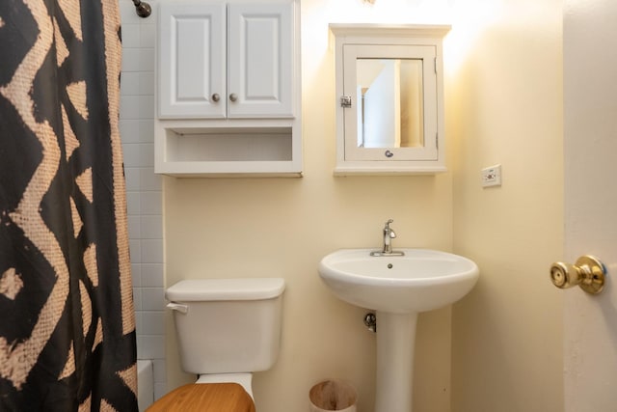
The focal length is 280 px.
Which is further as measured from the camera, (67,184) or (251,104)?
(251,104)

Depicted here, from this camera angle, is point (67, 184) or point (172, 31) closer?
point (67, 184)

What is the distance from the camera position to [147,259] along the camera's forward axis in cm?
123

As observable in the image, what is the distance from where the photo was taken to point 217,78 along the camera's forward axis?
108 centimetres

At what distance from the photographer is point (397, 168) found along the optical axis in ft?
3.76

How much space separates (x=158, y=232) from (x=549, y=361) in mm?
1435

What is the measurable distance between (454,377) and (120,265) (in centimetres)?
141

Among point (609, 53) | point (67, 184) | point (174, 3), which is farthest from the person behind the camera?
point (174, 3)

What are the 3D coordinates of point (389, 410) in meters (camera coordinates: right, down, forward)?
(0.29, 0.74, 1.00)

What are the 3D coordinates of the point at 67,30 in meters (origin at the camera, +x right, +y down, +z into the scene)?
(-0.63, -0.46, 0.72)

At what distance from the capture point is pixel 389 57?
116 cm

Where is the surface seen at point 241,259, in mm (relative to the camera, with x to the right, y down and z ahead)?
(-303, 240, 1254)

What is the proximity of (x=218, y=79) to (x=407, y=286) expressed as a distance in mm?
1001

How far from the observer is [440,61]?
3.78 ft

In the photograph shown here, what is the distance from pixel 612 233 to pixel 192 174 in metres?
1.18

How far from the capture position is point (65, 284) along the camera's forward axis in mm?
629

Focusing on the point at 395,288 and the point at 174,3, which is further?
the point at 174,3

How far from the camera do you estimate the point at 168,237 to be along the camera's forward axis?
4.11 feet

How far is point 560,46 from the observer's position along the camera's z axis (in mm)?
689

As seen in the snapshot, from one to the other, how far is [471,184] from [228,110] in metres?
1.01

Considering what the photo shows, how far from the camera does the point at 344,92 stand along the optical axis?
1156 millimetres

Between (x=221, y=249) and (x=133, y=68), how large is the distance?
2.91ft

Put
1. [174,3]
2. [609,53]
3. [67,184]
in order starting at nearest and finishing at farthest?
[609,53] < [67,184] < [174,3]
